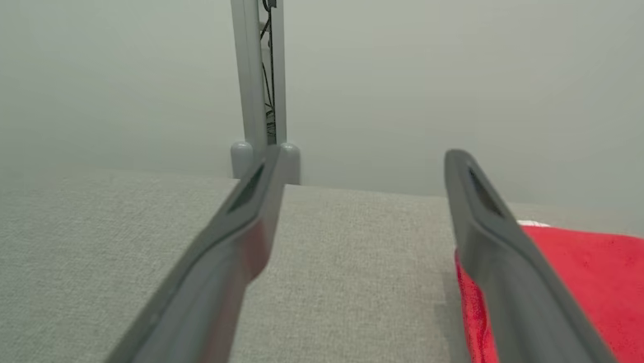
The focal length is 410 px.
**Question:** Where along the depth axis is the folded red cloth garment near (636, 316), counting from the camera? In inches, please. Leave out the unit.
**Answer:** 8.8

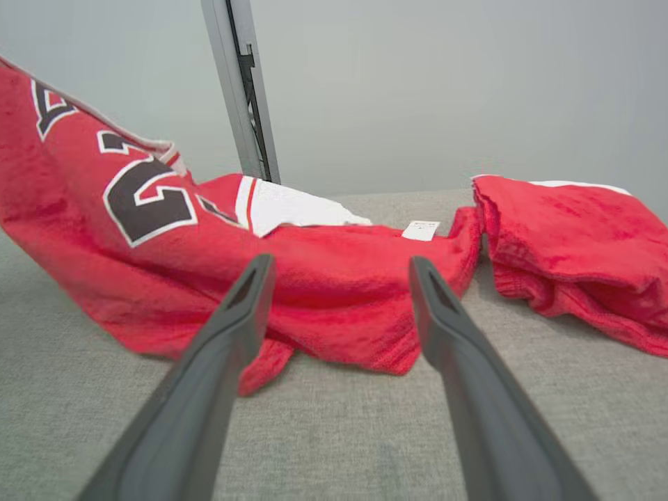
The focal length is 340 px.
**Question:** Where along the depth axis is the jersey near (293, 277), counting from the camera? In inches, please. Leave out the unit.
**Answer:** 7.6

